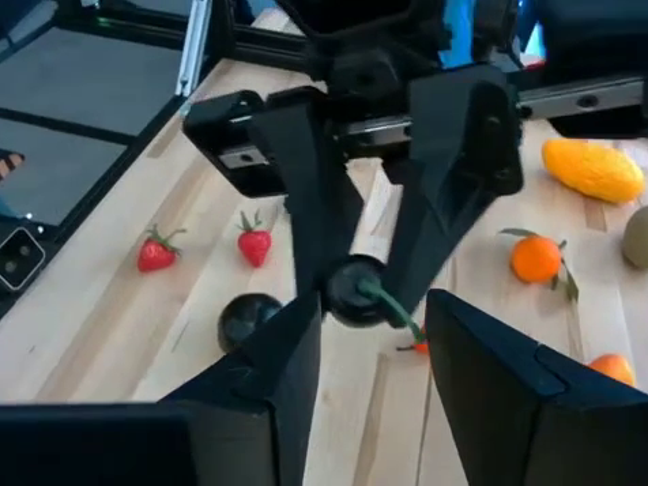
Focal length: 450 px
[request] When you look at this picture and think about how far things are from the camera, which would you say is nearer, the small orange at [535, 262] or the green stem at [368, 287]?
(1) the green stem
(2) the small orange
[reply] 1
[request] Let's figure out how wide the small orange at [535, 262] is.
(1) 2.7 cm
(2) 7.2 cm
(3) 4.4 cm
[reply] 3
